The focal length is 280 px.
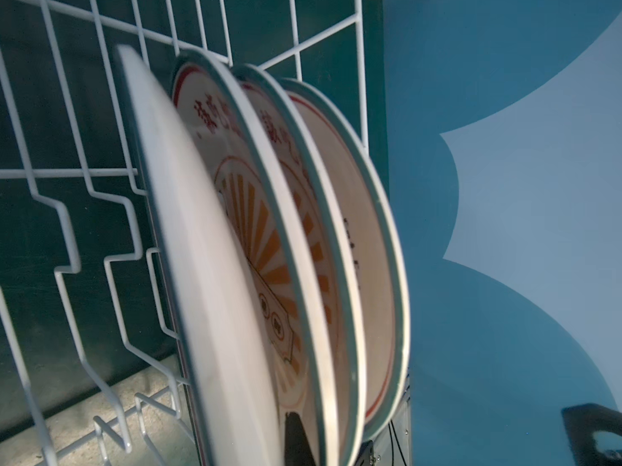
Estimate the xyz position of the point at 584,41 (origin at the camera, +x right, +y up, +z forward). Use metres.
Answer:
(0.351, 0.231, 0.465)

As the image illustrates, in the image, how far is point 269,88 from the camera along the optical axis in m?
0.099

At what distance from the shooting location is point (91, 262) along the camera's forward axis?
160 millimetres

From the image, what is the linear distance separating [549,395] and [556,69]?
1.596 ft

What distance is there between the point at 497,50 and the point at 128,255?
582 millimetres

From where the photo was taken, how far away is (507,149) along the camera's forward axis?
1.703 feet

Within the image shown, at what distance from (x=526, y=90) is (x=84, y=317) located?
0.618 meters

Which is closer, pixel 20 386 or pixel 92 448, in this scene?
pixel 20 386

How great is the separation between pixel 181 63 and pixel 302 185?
7.4 centimetres

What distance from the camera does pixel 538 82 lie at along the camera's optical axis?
1.612 ft

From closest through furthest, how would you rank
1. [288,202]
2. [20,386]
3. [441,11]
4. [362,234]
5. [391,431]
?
[288,202]
[362,234]
[20,386]
[441,11]
[391,431]

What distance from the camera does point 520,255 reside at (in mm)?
532

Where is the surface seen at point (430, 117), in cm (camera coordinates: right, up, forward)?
(20.3, 18.5, 56.1)

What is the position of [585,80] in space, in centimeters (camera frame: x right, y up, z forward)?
(36.1, 18.8, 46.9)

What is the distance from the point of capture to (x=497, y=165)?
52.9cm

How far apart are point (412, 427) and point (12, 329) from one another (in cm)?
79.3

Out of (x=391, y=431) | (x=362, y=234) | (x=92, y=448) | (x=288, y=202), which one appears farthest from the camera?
(x=391, y=431)

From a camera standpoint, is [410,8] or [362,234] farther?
[410,8]

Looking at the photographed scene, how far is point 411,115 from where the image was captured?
0.574 metres

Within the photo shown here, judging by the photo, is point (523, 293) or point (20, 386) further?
point (523, 293)

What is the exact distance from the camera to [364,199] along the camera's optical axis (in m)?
0.103

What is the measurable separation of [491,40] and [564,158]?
0.197 metres

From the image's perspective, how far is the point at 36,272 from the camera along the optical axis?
0.138 meters
